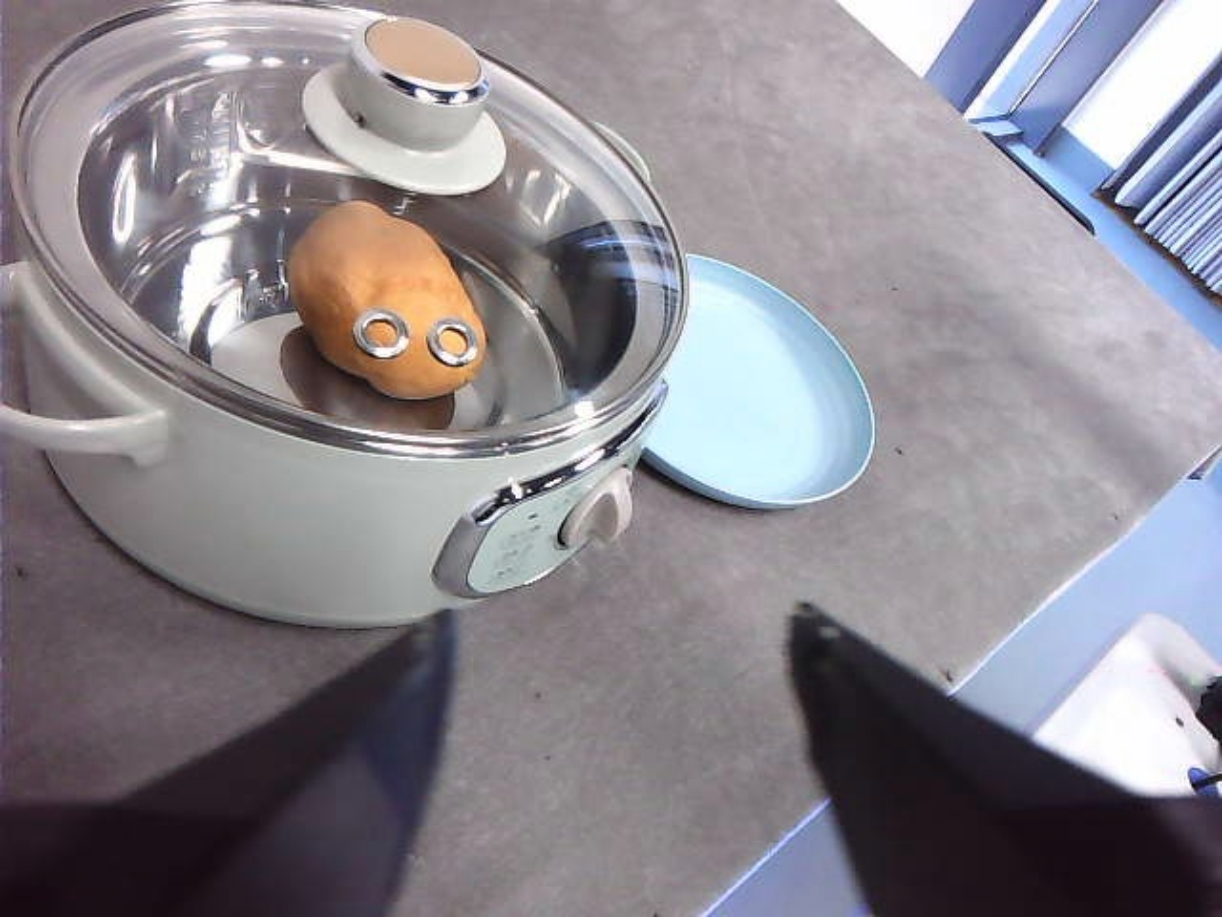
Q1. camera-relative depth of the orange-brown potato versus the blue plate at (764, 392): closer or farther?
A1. Closer.

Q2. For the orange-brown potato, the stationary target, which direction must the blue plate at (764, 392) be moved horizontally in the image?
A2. Left.

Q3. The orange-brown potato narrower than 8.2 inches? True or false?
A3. True.

